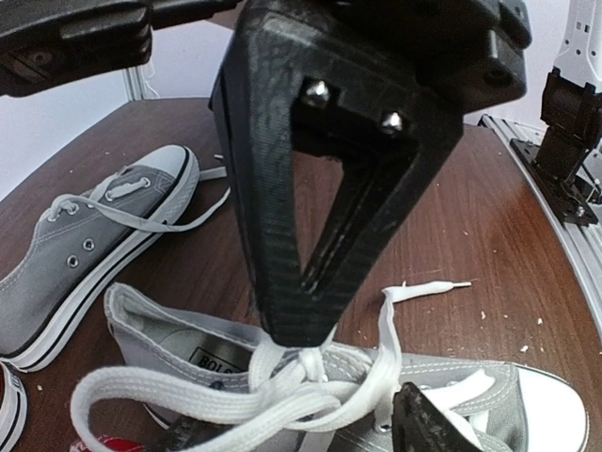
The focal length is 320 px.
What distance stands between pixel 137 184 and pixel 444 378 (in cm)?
24.6

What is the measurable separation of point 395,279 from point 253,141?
0.189m

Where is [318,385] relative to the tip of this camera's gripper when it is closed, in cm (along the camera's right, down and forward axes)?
(0.2, -0.3, 0.4)

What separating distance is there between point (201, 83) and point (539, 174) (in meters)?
0.625

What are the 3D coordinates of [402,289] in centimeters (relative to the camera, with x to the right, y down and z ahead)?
(6.6, 3.9, 21.8)

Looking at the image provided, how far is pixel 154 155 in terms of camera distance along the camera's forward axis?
267 mm

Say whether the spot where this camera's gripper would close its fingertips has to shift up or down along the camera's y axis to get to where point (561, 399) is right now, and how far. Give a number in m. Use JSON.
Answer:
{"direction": "down", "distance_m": 0.031}

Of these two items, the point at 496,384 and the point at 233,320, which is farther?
the point at 233,320

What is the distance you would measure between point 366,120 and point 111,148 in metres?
0.447

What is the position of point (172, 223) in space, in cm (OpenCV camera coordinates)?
(-11.7, -1.0, 25.5)

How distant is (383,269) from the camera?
23.4cm

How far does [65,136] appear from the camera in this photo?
16.49 inches

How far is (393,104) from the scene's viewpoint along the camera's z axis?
0.234 ft

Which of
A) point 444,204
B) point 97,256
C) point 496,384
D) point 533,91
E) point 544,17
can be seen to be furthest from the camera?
point 533,91

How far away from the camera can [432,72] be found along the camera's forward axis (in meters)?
0.070

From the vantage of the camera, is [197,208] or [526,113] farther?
[526,113]

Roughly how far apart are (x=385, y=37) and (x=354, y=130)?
0.084 feet

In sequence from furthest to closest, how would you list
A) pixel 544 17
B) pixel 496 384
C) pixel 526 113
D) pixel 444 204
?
pixel 526 113, pixel 544 17, pixel 444 204, pixel 496 384

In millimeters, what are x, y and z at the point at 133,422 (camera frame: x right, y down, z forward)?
(-102, 108, 142)

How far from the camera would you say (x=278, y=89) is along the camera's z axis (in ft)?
0.199

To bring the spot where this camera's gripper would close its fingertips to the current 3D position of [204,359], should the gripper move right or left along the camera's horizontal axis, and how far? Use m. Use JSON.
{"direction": "left", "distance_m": 0.049}

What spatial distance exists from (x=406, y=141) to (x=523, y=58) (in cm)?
4.0

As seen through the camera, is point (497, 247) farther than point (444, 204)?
No

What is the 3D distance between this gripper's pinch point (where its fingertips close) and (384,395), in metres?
0.024

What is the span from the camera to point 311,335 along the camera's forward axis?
8.3cm

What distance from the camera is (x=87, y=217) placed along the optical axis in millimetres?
189

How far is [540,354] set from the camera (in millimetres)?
175
